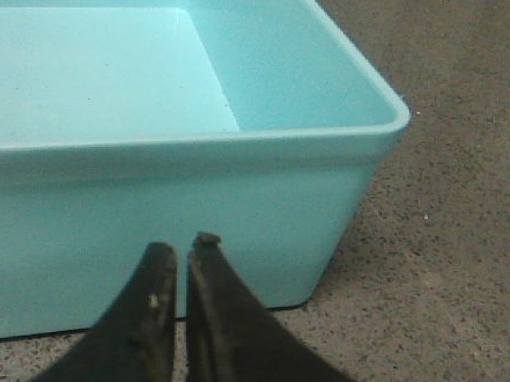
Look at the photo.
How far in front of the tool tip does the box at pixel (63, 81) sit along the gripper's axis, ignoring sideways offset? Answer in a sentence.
The axial distance from the jaws to the box at pixel (63, 81) is 0.264 meters.
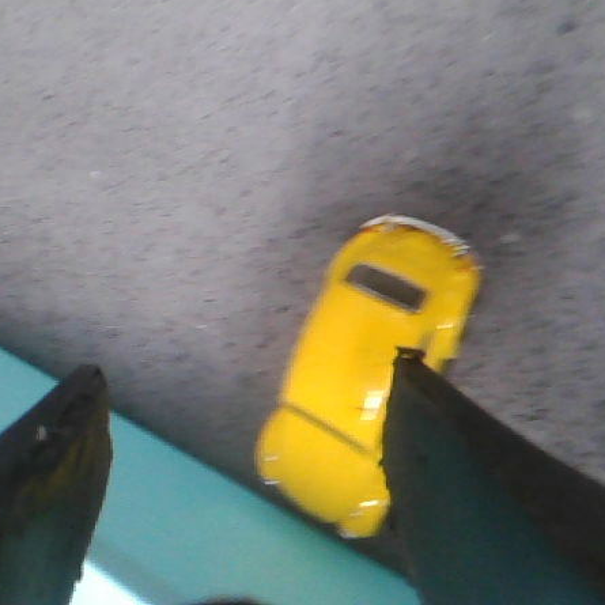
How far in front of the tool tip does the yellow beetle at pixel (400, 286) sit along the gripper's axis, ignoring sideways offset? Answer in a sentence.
The axial distance from the jaws to the yellow beetle at pixel (400, 286) is 0.092 meters.
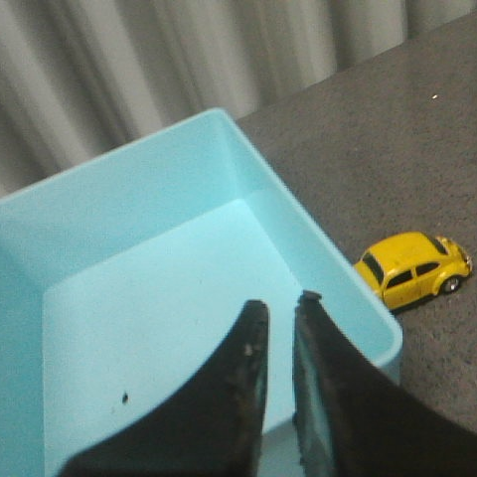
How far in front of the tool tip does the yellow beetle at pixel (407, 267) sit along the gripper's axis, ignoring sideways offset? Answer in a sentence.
The axial distance from the jaws to the yellow beetle at pixel (407, 267) is 0.212 meters.
